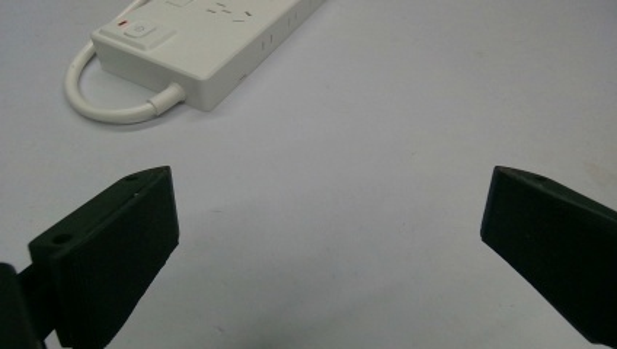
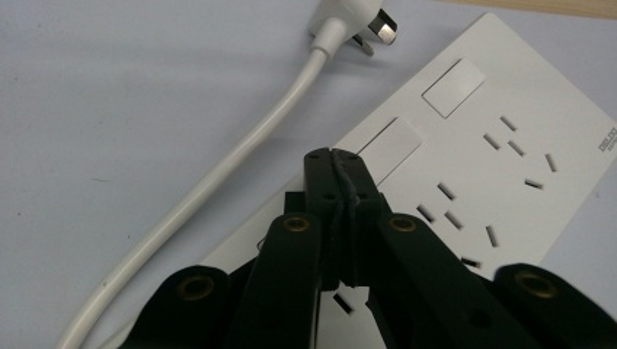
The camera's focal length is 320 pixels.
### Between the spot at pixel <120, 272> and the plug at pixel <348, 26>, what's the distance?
0.13 metres

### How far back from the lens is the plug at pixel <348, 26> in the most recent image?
0.14 metres

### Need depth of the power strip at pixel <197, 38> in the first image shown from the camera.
0.20 metres

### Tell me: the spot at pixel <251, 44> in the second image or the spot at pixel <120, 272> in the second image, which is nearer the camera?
the spot at pixel <120, 272> in the second image

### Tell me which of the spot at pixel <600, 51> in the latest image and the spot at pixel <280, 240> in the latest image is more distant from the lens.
the spot at pixel <600, 51> in the latest image

